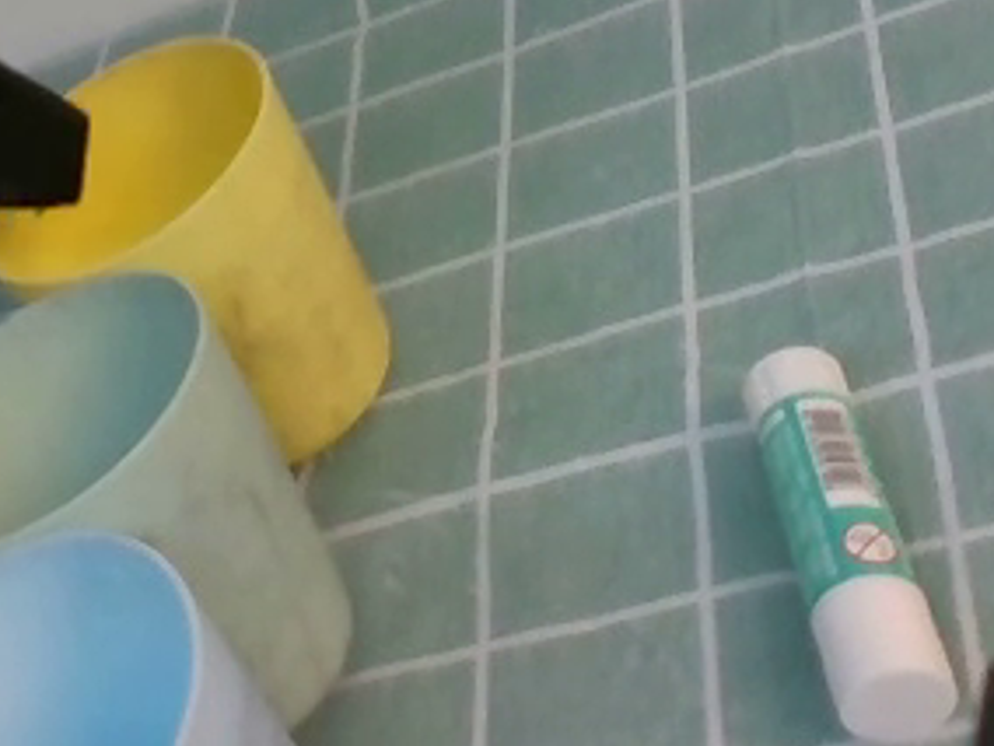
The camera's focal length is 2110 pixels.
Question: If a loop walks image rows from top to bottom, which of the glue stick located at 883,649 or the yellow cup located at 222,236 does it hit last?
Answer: the glue stick

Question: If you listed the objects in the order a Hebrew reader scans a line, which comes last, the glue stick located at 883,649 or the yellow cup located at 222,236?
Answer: the yellow cup

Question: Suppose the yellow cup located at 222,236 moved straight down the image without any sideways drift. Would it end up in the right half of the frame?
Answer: no

